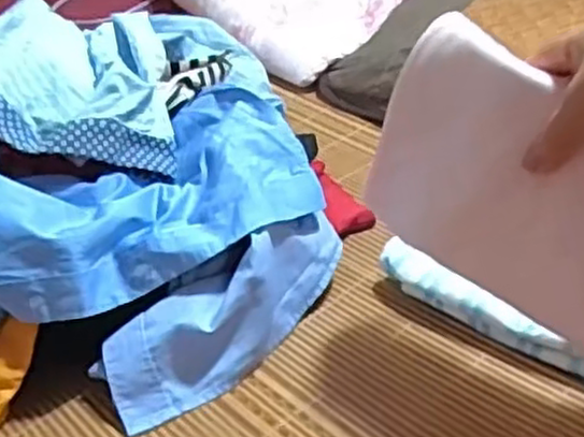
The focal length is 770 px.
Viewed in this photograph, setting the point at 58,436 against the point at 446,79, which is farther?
the point at 58,436

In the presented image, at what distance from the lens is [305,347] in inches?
24.62

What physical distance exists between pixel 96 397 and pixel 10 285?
110 mm

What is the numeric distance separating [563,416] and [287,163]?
29.8 cm

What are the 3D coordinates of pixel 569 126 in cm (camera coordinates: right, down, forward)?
(15.8, -5.3, 43.1)

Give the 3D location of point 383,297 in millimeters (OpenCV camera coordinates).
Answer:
(78, 68, 660)

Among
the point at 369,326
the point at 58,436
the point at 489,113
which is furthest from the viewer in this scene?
the point at 369,326

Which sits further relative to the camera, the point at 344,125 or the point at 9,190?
the point at 344,125

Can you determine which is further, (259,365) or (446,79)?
(259,365)

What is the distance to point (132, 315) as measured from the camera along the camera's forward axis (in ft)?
1.987

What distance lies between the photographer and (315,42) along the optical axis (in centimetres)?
101.3

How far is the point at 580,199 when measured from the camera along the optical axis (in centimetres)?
45.3

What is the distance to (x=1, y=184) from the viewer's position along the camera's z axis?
58.3cm

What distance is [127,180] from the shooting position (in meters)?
0.657

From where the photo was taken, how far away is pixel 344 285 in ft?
2.239

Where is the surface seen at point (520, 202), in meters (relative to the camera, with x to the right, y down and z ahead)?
(0.142, -0.010, 0.474)

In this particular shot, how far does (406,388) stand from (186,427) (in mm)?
163

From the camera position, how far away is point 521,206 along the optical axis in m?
0.473

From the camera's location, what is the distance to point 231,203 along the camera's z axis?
0.626 meters

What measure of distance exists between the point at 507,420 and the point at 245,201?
10.23 inches

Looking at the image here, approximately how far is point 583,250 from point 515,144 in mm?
77

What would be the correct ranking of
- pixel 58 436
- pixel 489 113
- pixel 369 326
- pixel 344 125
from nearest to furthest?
pixel 489 113 → pixel 58 436 → pixel 369 326 → pixel 344 125

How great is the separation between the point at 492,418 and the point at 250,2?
74.0cm
